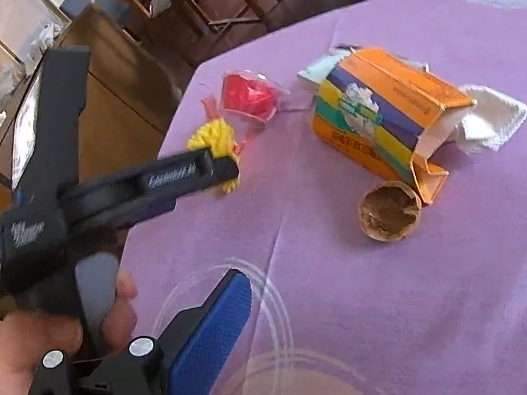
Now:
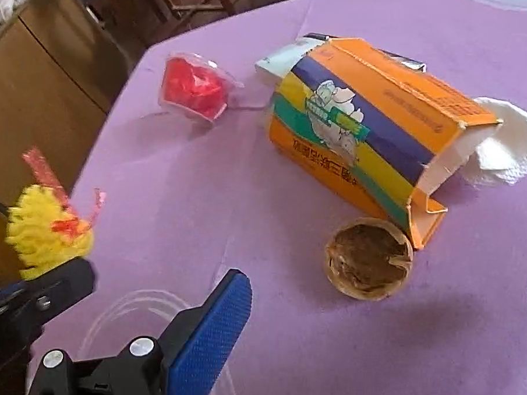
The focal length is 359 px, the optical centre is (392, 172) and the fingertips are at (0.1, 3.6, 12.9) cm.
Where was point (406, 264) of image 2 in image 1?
[416, 212]
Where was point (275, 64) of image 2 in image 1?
[313, 73]
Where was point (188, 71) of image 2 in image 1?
[243, 84]
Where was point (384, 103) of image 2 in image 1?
[392, 97]
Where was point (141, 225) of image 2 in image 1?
[210, 211]
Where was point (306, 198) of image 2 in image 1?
[343, 173]
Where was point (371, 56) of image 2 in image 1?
[385, 61]
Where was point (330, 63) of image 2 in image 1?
[354, 70]
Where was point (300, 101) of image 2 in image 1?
[334, 101]
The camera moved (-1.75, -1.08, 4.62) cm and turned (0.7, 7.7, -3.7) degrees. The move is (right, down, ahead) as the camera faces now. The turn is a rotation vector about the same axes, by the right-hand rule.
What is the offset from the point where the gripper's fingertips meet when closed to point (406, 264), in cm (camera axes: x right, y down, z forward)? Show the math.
In image 1: (416, 212)
Lens distortion: small
With the camera's turn undone = (416, 212) rotated by (-0.7, -7.7, 3.7) degrees = (365, 216)
Parallax in y = 216 - 264 = -48 px
Pixels from centre = 216 - 172 = 44 px
Depth = (focal length * move down - pixels from centre * move ahead) / parallax = (359 * (-1.08) - 44 * 4.62) / (-48) = (-387.72 - 203.28) / (-48) = -591 / (-48) = 12.3 cm
Right of the camera = (x - centre x) * depth / focal length = (406 - 392) * 12.3 / 359 = 0.5 cm
Down from the camera = (y - centre y) * depth / focal length = (264 - 172) * 12.3 / 359 = 3.2 cm
From the fingertips = (right, down, depth) - fingertips = (0.5, 3.2, 12.3) - (0.1, 3.6, 12.9) = (0.4, -0.4, -0.6) cm
If I closed now, would that point be between the fingertips? yes
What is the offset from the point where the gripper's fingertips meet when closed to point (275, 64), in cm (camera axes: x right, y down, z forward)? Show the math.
In image 1: (313, 73)
Lens distortion: too large to triangulate
Estimated depth: about 19.3 cm
Right of the camera: about -6.7 cm
Down from the camera: about -6.2 cm
From the fingertips = (right, down, depth) - fingertips = (-6.7, -6.2, 19.3) - (0.1, 3.6, 12.9) = (-6.8, -9.8, 6.4) cm
If I closed now, would that point be between the fingertips? no
